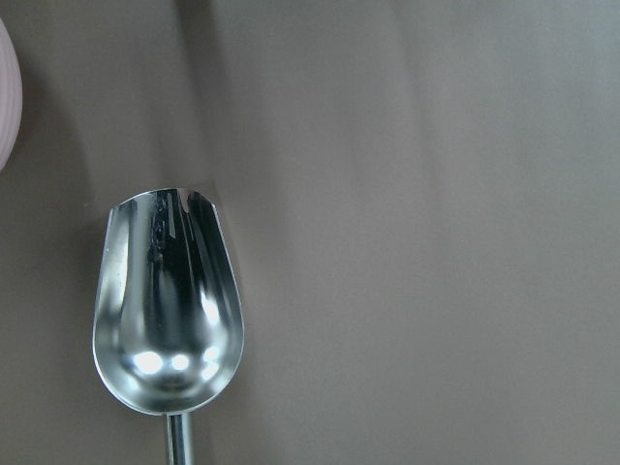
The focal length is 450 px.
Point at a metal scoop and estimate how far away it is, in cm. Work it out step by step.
Pixel: (167, 299)
Endpoints: (93, 326), (243, 326)
Size in pixels = 243 - 93 = 150 px
Real size ≈ 9.6 cm
Distance = focal length * real size / size in pixels = 450 * 9.6 / 150 = 28.8 cm
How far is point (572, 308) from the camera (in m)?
0.344
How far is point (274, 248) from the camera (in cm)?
32.7
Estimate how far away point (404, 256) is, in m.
0.332
